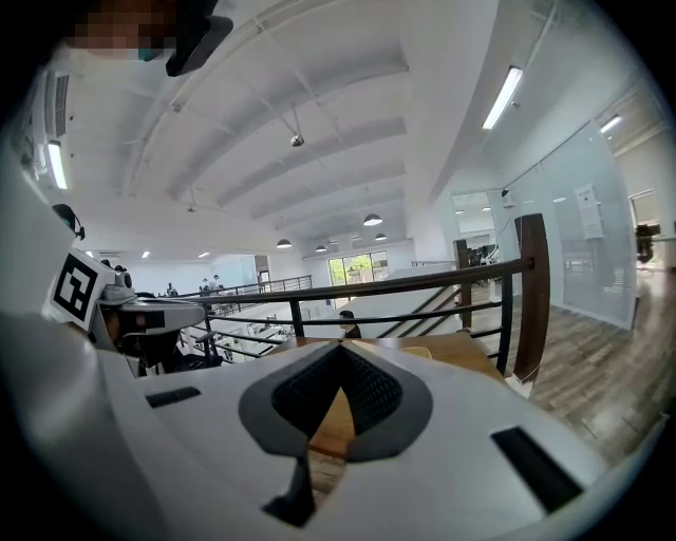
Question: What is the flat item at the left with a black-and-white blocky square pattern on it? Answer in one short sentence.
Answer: It is a square visual marker, like the tags used for camera tracking.

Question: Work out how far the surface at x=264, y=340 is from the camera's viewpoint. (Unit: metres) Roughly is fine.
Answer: 1.3

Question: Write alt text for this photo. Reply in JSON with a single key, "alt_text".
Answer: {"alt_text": "Fisheye view over a gripper towards a railing in a bright, white-ceilinged indoor space with hanging lamps and glass partitions."}

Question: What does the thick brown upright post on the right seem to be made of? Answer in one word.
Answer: Wood

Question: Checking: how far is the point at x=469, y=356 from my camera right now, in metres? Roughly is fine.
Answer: 0.5

